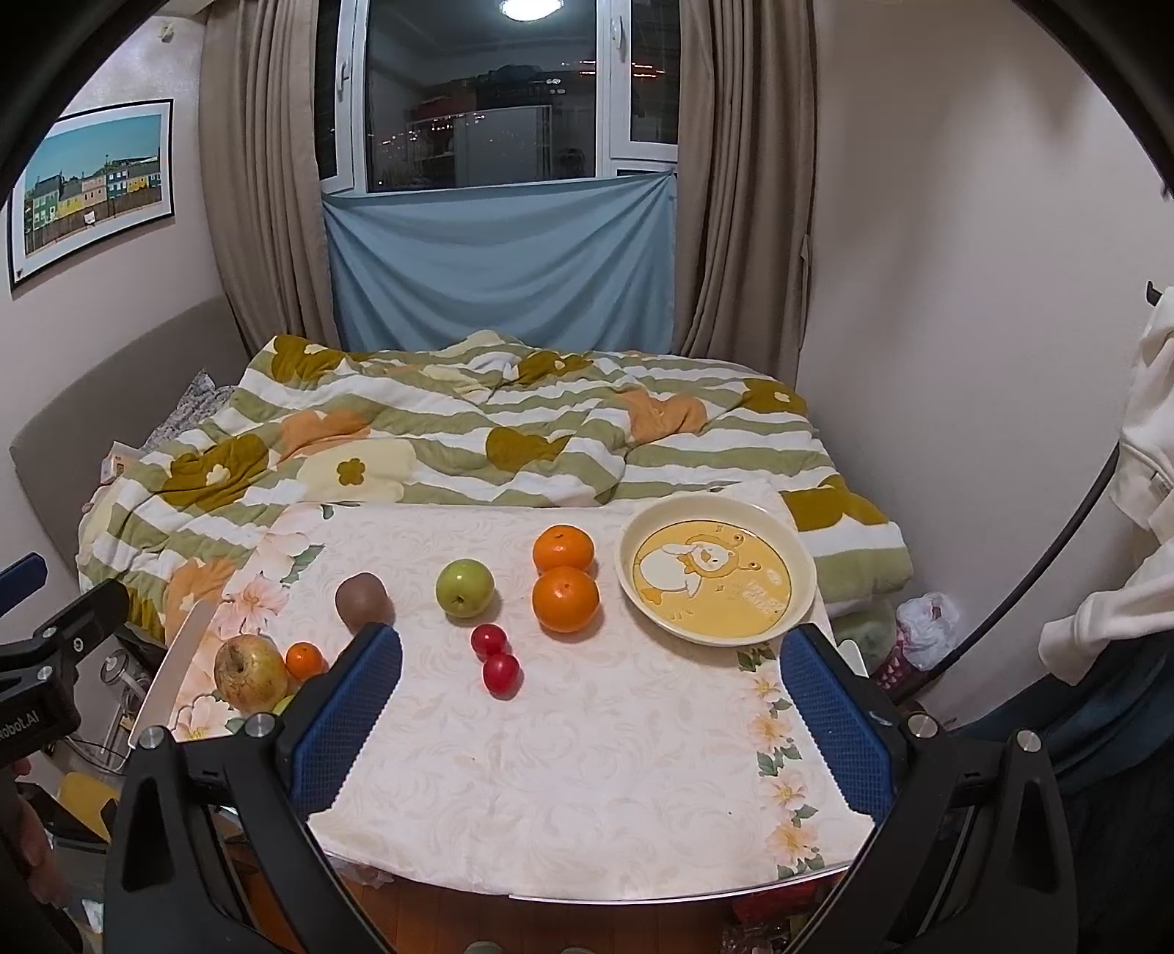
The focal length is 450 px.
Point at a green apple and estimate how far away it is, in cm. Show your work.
Location: (464, 585)
Edges: (447, 564), (483, 614)
Size in the image = √((483 − 447)² + (614 − 564)²) = 62 px
Physical size ≈ 5.5 cm
Distance from the camera = focal length × physical size ÷ size in the image = 450 × 5.5 ÷ 62 = 39.9 cm
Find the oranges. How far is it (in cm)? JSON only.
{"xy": [563, 599], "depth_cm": 36.9}
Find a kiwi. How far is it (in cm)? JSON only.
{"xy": [362, 599], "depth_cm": 36.9}
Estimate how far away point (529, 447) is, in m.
0.910
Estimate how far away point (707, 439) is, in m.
1.005
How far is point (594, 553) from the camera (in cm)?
43.6
